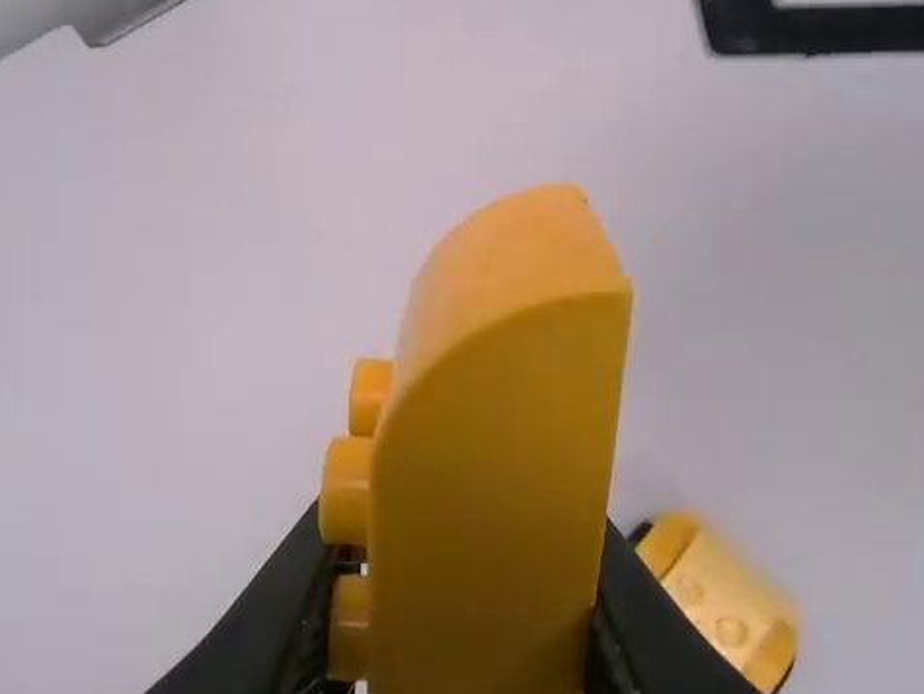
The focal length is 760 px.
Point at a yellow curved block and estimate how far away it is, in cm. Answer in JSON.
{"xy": [498, 418], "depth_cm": 6.2}
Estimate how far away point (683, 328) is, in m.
0.32
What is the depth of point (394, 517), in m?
0.06
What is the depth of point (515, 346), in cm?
6.2
